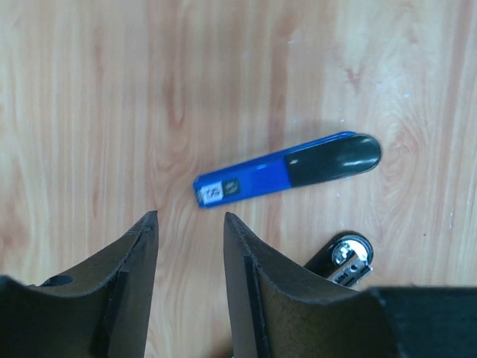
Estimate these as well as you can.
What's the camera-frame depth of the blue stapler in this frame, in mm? 223 mm
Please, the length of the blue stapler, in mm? 142 mm
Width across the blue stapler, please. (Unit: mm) 30 mm
